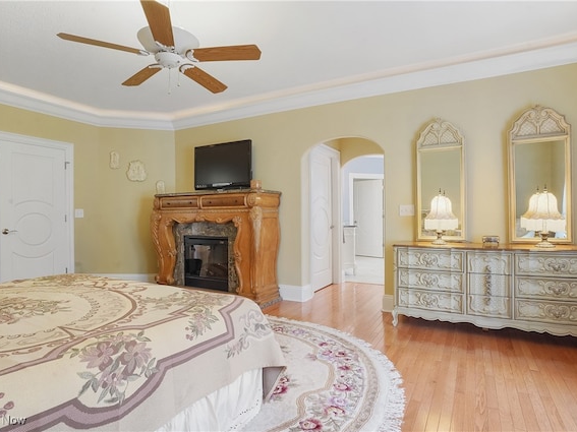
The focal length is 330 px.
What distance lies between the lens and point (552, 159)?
3.03 meters

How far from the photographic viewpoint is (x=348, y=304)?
4118 mm

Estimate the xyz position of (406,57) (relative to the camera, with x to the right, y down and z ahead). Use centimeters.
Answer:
(119, -160, 330)

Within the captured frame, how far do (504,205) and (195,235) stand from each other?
12.3 ft

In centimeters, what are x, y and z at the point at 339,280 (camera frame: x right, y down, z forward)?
(84, 105, 541)

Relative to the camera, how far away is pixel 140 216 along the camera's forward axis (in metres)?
5.39

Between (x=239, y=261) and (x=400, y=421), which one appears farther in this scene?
(x=239, y=261)

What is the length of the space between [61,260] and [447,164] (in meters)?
5.26

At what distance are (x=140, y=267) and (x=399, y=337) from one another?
4.15 m

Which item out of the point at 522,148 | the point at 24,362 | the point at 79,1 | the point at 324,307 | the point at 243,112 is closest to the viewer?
the point at 24,362

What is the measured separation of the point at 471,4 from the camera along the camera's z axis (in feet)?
8.12

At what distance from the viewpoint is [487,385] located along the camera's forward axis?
6.87 ft

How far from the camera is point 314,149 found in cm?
477

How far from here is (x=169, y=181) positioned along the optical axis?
5.49 meters

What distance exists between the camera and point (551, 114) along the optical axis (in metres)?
3.02

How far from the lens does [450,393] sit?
6.58ft

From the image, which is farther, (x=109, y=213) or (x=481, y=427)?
(x=109, y=213)

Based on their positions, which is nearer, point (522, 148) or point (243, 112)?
point (522, 148)

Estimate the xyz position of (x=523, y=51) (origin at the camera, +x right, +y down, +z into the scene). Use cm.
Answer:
(223, -156, 309)

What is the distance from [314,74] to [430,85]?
4.17 feet

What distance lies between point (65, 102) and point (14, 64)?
1177 mm

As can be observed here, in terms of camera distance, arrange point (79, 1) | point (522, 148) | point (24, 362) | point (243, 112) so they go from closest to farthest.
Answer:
point (24, 362), point (79, 1), point (522, 148), point (243, 112)

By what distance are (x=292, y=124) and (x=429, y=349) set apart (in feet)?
10.1
